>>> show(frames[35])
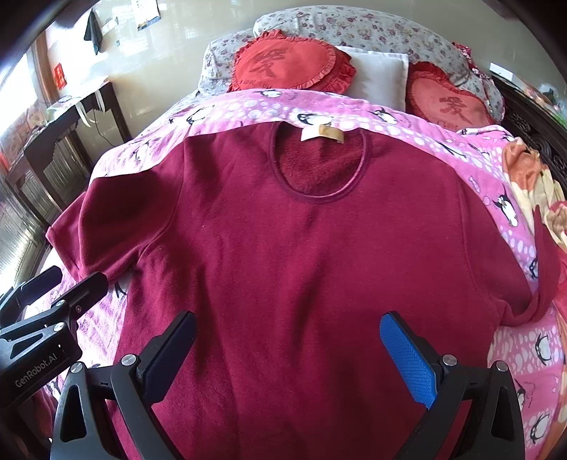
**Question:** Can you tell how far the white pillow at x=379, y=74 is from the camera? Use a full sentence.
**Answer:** The white pillow at x=379, y=74 lies at roughly 0.469 m from the camera.

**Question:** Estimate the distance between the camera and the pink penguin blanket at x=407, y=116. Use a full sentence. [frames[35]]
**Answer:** The scene depth at the pink penguin blanket at x=407, y=116 is 0.279 m.

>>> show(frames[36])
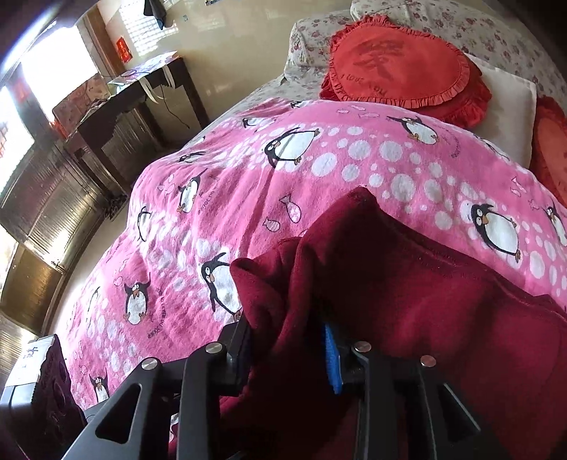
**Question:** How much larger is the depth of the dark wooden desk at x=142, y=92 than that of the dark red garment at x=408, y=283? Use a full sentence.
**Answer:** The distance from the camera to the dark wooden desk at x=142, y=92 exceeds that to the dark red garment at x=408, y=283 by 0.730 m.

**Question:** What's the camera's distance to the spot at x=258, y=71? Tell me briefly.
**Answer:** The depth of the spot at x=258, y=71 is 0.897 m.

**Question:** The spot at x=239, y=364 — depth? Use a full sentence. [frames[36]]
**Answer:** The distance between the lens and the spot at x=239, y=364 is 0.070 m.

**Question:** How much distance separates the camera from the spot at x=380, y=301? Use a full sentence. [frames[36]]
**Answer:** The estimated depth of the spot at x=380, y=301 from the camera is 0.105 m.

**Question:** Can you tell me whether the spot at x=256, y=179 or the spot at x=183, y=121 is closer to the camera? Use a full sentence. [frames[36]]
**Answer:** Between the spot at x=256, y=179 and the spot at x=183, y=121, the one that comes first in depth is the spot at x=256, y=179.

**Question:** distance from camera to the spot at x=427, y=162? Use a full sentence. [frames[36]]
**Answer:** From the lens, the spot at x=427, y=162 is about 0.136 m away.

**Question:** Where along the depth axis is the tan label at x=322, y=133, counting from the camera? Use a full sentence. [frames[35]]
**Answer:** The range from the camera to the tan label at x=322, y=133 is 0.212 m.

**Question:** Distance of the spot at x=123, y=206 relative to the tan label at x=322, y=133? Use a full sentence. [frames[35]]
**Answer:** The spot at x=123, y=206 lies at a distance from the tan label at x=322, y=133 of about 0.243 m.

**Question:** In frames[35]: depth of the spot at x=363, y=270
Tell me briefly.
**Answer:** The spot at x=363, y=270 sits 0.178 m from the camera.

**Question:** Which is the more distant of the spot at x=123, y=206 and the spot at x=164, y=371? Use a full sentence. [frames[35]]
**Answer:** Ranking the spot at x=123, y=206 and the spot at x=164, y=371 by depth, the farther comes out as the spot at x=123, y=206.

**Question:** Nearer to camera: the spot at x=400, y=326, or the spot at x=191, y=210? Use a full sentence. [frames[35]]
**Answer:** The nearer to the camera, of the spot at x=400, y=326 and the spot at x=191, y=210, is the spot at x=400, y=326.

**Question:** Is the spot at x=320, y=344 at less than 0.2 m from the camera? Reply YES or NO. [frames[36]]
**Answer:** YES

